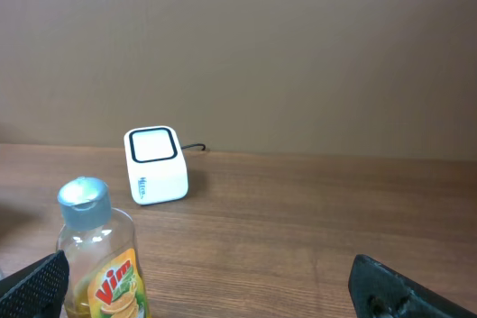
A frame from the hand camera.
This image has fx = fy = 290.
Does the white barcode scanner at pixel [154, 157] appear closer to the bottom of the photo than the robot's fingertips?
no
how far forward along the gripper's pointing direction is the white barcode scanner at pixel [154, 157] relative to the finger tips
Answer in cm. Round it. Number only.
35
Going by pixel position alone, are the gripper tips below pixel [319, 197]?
yes
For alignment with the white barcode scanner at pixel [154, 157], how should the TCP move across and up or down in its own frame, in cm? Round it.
left by 9 / down by 12
